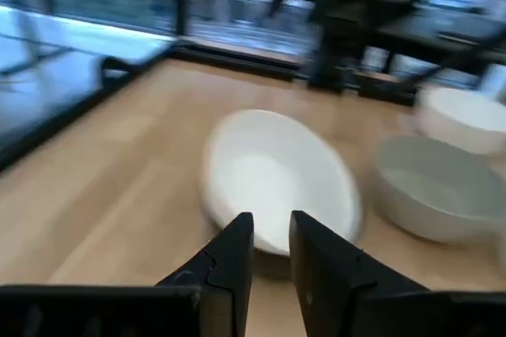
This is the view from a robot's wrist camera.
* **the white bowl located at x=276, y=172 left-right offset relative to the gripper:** 2.5 cm right
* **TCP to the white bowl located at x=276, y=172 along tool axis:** 21.1 cm
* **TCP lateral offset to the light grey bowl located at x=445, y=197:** 26.2 cm right
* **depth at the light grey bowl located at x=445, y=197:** 41.9 cm
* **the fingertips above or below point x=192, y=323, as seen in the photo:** above
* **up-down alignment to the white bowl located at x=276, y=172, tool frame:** 6.0 cm down
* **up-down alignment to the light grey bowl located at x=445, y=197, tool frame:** 12.2 cm down
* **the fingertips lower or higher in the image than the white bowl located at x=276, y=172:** lower
